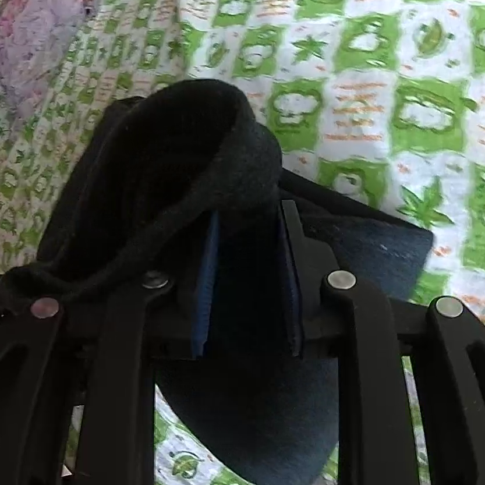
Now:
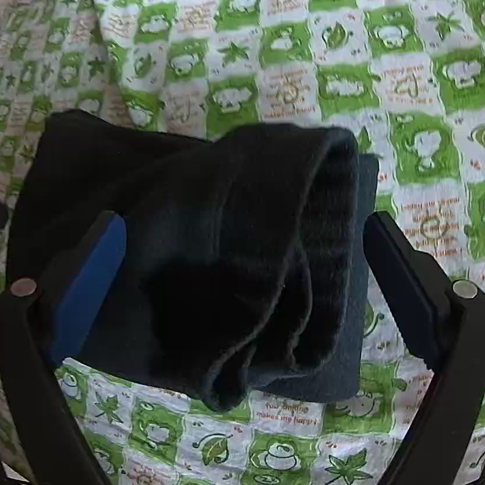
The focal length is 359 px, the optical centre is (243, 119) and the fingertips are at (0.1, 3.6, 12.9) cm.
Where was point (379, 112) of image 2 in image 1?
[461, 160]
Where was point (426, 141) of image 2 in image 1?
out of view
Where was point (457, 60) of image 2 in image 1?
out of view
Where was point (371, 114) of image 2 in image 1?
[450, 161]
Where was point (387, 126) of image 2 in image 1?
[467, 182]
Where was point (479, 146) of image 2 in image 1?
out of view
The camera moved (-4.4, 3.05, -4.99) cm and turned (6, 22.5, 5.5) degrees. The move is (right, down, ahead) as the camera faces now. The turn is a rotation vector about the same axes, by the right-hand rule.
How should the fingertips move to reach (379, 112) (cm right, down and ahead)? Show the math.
Same point in image 1: (461, 160)
Lens distortion: too large to triangulate
Depth by eye ~ 20.5 cm
Right of the camera ~ 8.2 cm
Down from the camera ~ -0.4 cm
From the fingertips = (right, down, depth) - fingertips = (8.2, -0.4, 20.5) - (0.1, 3.6, 12.9) = (8.1, -4.0, 7.6) cm
Would closing now pinch that exact spot? no
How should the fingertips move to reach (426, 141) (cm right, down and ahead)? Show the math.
Same point in image 1: out of view, so can't triangulate
Depth by eye ~ 18.6 cm
Right of the camera ~ 10.5 cm
Down from the camera ~ 1.3 cm
From the fingertips = (right, down, depth) - fingertips = (10.5, 1.3, 18.6) - (0.1, 3.6, 12.9) = (10.4, -2.3, 5.7) cm
Would closing now pinch that exact spot? no
